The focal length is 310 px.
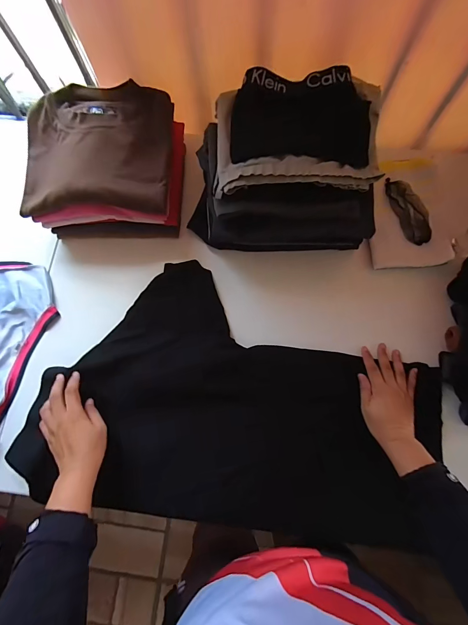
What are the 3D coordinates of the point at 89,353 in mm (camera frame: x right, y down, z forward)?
(-254, 73, 543)

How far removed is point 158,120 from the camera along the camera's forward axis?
0.572 meters

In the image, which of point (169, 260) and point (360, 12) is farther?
point (169, 260)

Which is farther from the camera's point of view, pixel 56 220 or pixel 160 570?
pixel 160 570

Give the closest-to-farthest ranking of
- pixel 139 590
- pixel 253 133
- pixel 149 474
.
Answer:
pixel 253 133
pixel 149 474
pixel 139 590

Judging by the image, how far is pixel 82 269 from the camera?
2.047ft

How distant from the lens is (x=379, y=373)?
0.524 metres

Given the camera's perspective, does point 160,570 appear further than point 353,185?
Yes

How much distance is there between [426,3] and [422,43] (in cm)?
5.6

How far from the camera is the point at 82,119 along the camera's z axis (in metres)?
0.551

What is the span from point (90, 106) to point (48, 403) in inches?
20.52

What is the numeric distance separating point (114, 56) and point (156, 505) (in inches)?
31.18

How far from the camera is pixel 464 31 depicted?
46.5 cm

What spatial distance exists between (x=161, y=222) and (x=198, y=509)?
517mm

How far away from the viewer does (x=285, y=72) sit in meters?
0.543

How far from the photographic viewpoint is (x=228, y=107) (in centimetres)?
48.4

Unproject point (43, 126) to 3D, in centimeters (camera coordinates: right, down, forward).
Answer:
(-35.2, -34.4, 57.3)

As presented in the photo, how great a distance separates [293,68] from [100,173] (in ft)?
1.237

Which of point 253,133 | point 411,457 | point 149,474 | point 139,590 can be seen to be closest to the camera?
point 411,457

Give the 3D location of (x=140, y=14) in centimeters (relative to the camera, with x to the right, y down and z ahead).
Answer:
(-15.2, -48.7, 50.6)

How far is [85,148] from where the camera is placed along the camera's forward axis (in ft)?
1.770

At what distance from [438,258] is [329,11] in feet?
1.403

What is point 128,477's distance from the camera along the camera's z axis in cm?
52.6
